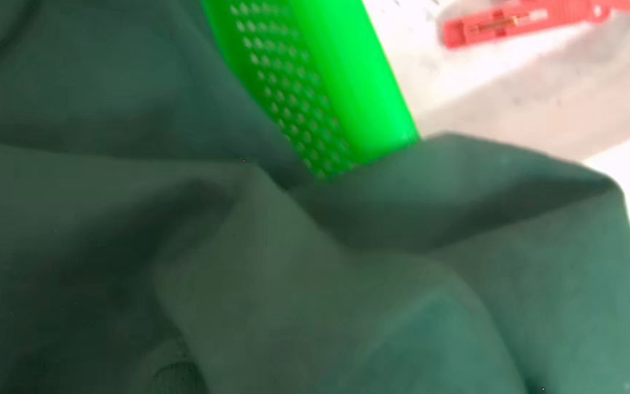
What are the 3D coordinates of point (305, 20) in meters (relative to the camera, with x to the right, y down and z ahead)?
(-0.003, -0.050, 0.143)

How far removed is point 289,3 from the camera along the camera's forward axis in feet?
0.476

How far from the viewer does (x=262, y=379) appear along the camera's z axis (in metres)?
0.089

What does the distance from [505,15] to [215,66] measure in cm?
13.5

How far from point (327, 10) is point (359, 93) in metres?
0.024

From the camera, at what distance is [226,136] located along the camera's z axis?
16.7 centimetres

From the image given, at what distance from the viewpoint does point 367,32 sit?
14.2 centimetres

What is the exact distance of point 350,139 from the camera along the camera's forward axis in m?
0.151

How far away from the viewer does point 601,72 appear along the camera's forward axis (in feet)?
0.795

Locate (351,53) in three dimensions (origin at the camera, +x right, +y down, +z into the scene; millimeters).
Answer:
(10, -39, 141)

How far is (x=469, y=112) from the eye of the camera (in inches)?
9.64

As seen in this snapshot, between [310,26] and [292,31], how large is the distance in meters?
0.012

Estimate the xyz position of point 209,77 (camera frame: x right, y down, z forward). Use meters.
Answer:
(-0.038, -0.040, 0.165)

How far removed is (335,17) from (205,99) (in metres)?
0.054

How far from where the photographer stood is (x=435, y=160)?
14.7 cm

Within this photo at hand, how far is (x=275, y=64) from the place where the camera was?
18.2 centimetres
